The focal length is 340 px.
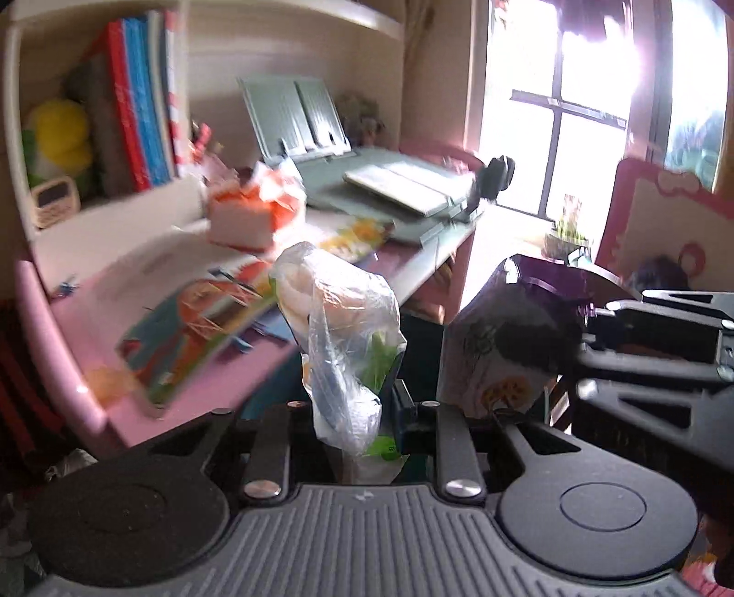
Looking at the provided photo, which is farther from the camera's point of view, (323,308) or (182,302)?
(182,302)

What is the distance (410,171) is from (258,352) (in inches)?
22.05

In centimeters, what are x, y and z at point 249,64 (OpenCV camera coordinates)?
(-28.2, -59.3, 65.9)

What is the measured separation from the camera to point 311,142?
756mm

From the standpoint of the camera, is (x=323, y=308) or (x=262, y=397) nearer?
(x=323, y=308)

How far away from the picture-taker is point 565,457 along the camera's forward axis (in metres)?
0.064

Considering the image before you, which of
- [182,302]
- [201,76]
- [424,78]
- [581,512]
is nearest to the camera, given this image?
[581,512]

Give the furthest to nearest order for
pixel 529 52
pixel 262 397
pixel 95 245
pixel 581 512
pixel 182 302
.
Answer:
1. pixel 529 52
2. pixel 95 245
3. pixel 182 302
4. pixel 262 397
5. pixel 581 512

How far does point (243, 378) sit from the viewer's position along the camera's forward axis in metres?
0.266

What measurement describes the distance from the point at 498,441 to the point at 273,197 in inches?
15.09

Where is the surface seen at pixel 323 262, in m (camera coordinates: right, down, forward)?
(-0.013, -0.014, 0.106)

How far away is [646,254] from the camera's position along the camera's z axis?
2.433 ft

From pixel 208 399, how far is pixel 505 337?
0.217 metres

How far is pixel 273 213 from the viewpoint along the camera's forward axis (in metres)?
0.372

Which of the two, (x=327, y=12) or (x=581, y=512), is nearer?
(x=581, y=512)

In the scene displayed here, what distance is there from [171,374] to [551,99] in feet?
9.068

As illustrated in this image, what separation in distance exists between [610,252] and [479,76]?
723 mm

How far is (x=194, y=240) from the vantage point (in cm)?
40.0

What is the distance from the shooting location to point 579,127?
76.47 inches

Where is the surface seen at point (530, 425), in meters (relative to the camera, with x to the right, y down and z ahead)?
(0.046, 0.033, 0.083)

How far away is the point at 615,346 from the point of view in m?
0.125

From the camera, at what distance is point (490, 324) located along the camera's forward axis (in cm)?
14.0

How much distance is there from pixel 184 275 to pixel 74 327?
6.29 inches
